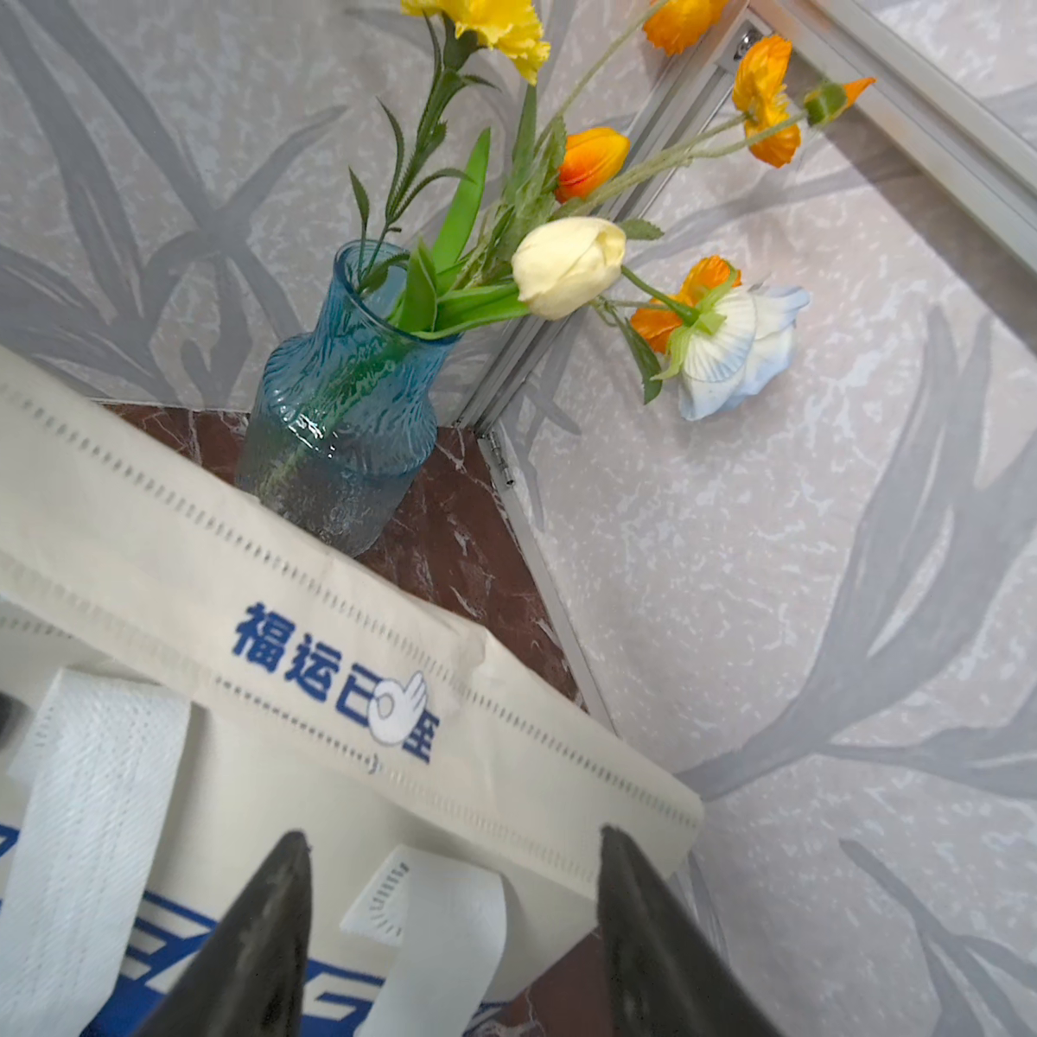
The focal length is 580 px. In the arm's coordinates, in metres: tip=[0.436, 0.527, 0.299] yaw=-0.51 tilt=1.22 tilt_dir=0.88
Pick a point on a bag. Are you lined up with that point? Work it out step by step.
Bag: at (13, 549)
Spot straight below the gripper: (337, 916)
Offset right in the image ≈ -0.078 m
Offset up in the image ≈ 0.033 m
Image right, in the arm's axes = (cos(yaw), sin(yaw)) = (cos(-0.51), sin(-0.51)) = (0.873, -0.488)
Image up, in the arm's axes = (-sin(yaw), cos(yaw)) = (0.488, 0.873)
Move = offset right · image right + offset up · image up = -0.078 · (0.873, -0.488) + 0.033 · (0.488, 0.873) = (-0.052, 0.067) m
Target = tip + move = (0.436, 0.527) + (-0.052, 0.067) = (0.384, 0.594) m
Length of the move = √((-0.052)² + 0.067²) = 0.085 m
Lined up (within 0.02 m)? 0.085 ≥ 0.02, so no
